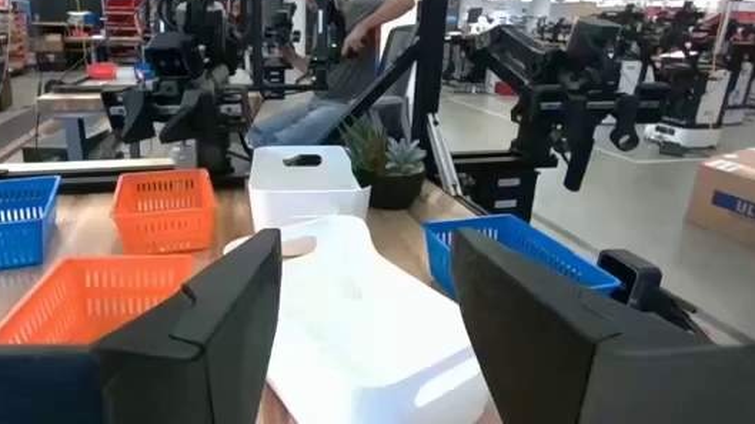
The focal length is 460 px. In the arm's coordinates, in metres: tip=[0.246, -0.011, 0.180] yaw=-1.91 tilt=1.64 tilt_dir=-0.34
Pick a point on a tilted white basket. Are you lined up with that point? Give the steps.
Tilted white basket: at (343, 303)
Spot straight below the gripper: below the image
Error right in the image ≈ 0.005 m
Error up in the image ≈ 0.289 m
Image right, in the arm's axes = (cos(yaw), sin(yaw)) = (cos(-1.91), sin(-1.91)) = (-0.333, -0.943)
Image up, in the arm's axes = (-sin(yaw), cos(yaw)) = (0.943, -0.333)
Move = error right × image right + error up × image up = 0.005 × (-0.333, -0.943) + 0.289 × (0.943, -0.333) = (0.271, -0.101) m
New position = tip + move = (0.246, -0.011) + (0.271, -0.101) = (0.517, -0.112) m
Length of the move = √(0.271² + (-0.101)²) = 0.289 m
Lined up (within 0.02 m)? 0.289 ≥ 0.02, so no
